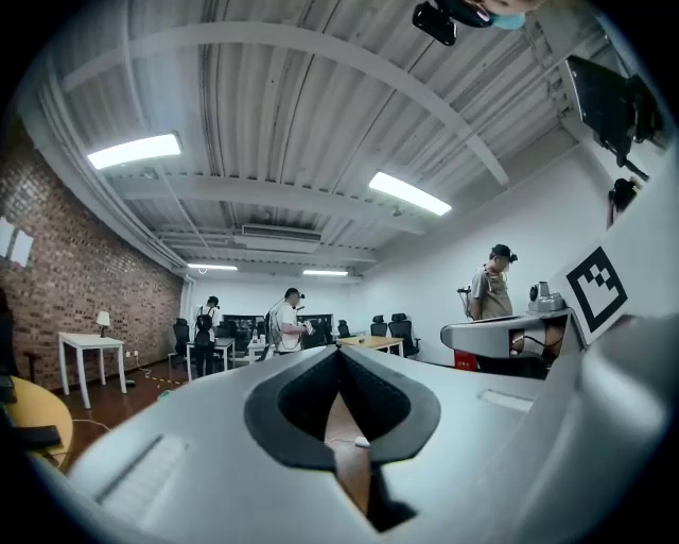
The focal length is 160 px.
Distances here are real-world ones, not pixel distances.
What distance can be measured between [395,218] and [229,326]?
5.051 m

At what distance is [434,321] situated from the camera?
9.519ft

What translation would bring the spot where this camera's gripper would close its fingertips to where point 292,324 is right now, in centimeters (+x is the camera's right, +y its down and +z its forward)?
(-61.6, 64.0, 178.2)

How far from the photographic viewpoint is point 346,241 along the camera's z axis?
3.905 meters

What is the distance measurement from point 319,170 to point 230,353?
15.620 feet

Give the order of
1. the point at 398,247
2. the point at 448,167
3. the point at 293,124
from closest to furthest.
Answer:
the point at 293,124
the point at 448,167
the point at 398,247

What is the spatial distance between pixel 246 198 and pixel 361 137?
1556 mm

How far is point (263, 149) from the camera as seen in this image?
4.775 ft

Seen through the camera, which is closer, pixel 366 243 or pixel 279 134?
pixel 279 134

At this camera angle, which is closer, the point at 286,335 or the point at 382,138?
the point at 382,138

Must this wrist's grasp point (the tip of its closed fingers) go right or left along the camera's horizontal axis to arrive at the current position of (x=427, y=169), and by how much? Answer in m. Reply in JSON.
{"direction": "right", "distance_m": 1.181}

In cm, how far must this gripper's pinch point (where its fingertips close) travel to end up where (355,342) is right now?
287.2

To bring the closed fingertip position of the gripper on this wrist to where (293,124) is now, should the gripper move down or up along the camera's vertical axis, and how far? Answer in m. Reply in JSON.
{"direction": "up", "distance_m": 1.514}

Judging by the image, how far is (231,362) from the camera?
130.54 inches

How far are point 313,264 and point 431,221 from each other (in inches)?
140.90

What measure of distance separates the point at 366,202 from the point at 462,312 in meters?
2.578

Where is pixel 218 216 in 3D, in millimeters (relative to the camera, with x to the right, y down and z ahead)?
(-2201, -952, 2374)

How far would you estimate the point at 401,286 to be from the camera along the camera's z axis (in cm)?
378.3

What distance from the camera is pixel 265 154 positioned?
4.990 ft

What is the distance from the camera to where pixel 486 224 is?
6.797ft

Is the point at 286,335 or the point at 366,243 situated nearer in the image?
the point at 286,335

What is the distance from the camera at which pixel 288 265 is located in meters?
4.882

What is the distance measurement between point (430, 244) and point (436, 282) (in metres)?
0.798

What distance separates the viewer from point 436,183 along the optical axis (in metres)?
2.073

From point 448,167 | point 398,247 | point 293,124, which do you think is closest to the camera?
point 293,124

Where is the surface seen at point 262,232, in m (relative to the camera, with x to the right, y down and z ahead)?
(-1.365, -0.648, 2.585)

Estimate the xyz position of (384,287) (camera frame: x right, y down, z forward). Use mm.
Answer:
(1219, 506, 4339)
